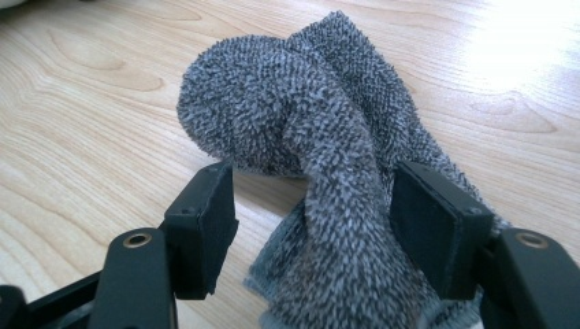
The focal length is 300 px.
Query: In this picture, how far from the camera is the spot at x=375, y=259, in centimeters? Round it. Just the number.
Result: 8
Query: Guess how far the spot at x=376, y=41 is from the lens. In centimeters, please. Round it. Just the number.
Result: 19
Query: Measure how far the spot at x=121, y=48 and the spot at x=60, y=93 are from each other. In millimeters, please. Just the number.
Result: 53
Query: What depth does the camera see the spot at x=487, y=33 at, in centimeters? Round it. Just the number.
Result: 18
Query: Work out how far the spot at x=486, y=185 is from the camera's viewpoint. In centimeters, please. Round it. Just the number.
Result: 14
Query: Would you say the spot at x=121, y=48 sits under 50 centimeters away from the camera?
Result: yes
